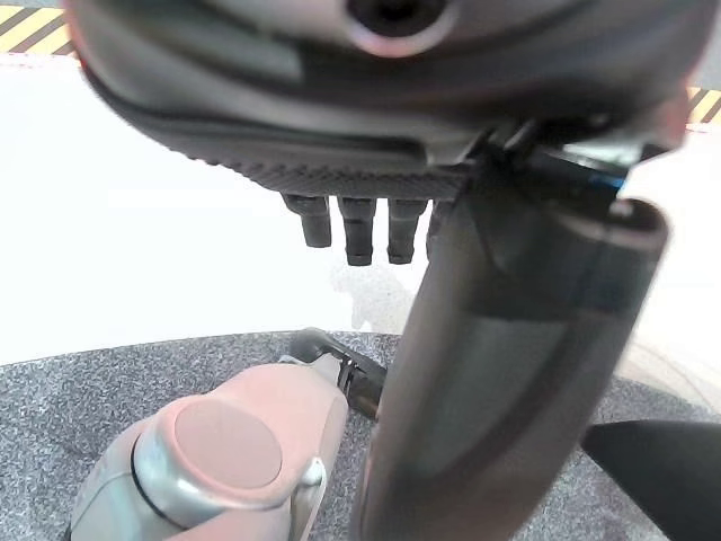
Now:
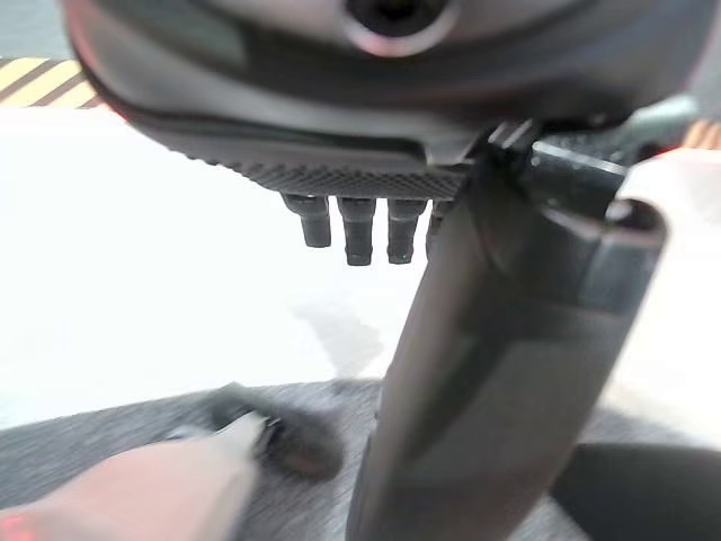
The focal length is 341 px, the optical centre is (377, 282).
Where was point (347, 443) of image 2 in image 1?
hidden
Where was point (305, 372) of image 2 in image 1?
[397, 321]
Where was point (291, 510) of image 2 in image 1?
hidden
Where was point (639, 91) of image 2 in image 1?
on the gripper
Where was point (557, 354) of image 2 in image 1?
on the gripper
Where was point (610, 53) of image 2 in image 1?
on the gripper
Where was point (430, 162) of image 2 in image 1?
on the gripper
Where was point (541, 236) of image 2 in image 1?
on the gripper
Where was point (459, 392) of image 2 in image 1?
on the gripper
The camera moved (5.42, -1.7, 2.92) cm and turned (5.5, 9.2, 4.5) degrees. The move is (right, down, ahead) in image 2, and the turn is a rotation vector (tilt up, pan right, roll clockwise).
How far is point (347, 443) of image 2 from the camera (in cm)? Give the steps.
In image 1: hidden, so can't triangulate
Depth ≈ 47.8 cm
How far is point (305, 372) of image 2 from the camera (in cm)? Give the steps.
In image 1: (397, 321)
Lens distortion: small
Corrected for the turn = (397, 321) rotated by (-5.5, -9.2, -4.5) degrees = (346, 355)
Parallax in x = 346 − 305 = 41 px
Pixels from centre = 346 − 377 = -31 px
Depth = (focal length × move right − pixels from centre × move ahead) ÷ parallax = (341 × 5.42 − (-31) × 2.92) ÷ 41 = (1848.22 − (-90.52)) ÷ 41 = 1938.74 ÷ 41 = 47.3 cm
